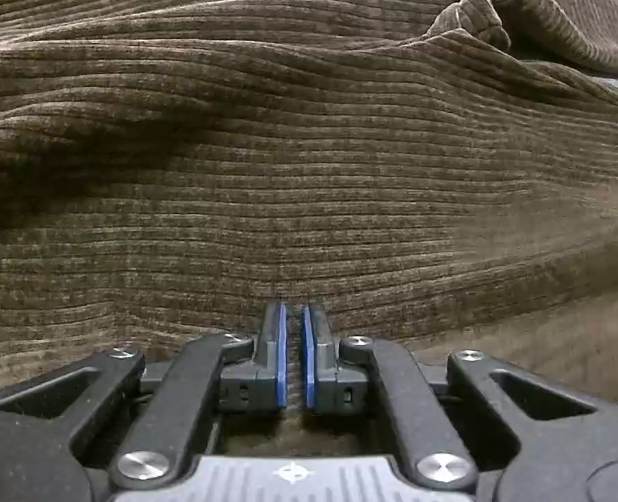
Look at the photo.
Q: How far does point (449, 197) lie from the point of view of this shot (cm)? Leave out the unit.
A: 20
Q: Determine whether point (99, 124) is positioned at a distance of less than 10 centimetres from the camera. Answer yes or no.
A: no
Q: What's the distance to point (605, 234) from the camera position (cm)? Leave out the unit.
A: 20
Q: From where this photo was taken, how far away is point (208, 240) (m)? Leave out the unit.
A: 0.18
